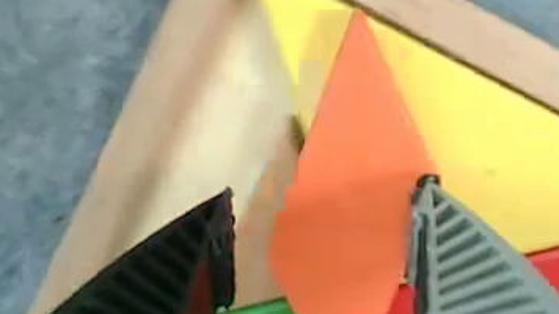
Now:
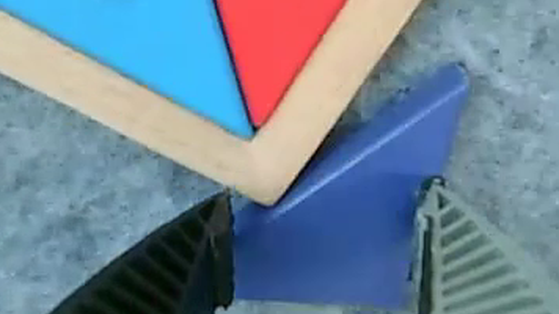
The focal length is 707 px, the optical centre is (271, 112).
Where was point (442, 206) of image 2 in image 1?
on the gripper
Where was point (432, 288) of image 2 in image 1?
on the gripper
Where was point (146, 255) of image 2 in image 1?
on the gripper
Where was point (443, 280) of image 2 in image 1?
on the gripper
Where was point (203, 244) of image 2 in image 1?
on the gripper
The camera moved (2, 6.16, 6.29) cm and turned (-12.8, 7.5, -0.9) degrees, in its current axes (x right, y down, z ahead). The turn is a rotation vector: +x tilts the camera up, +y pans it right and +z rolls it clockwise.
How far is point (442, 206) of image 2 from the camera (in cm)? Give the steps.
Same point in image 1: it moves with the camera, so can't triangulate
Estimated depth ≈ 11.8 cm
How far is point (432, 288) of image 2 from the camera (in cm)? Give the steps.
Same point in image 1: it moves with the camera, so can't triangulate
Estimated depth ≈ 9.8 cm
